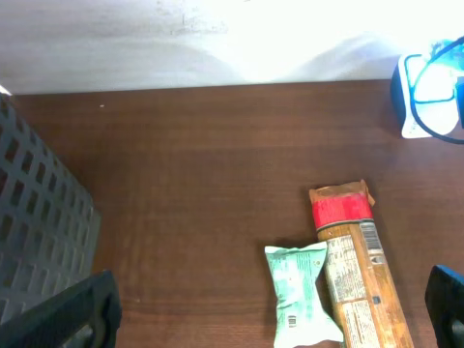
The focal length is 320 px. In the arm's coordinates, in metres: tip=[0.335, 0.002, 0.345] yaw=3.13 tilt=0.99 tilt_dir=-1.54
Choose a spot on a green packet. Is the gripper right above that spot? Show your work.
Green packet: pixel (306, 327)
Spot straight below the gripper: (288, 340)
Error right in the picture ≈ 0.023 m
Error up in the picture ≈ 0.013 m
Picture right, in the arm's axes = (cos(yaw), sin(yaw)) = (cos(3.13), sin(3.13)) = (-1.000, 0.012)
Picture up, in the arm's axes = (-sin(yaw), cos(yaw)) = (-0.012, -1.000)
Move = error right * picture right + error up * picture up = 0.023 * (-1.000, 0.012) + 0.013 * (-0.012, -1.000) = (-0.023, -0.013) m
Goal = tip + move = (0.335, 0.002) + (-0.023, -0.013) = (0.312, -0.011) m
Length of the move = sqrt((-0.023)^2 + (-0.013)^2) = 0.026 m
Lined up (within 0.02 m)? 0.026 >= 0.02, so no
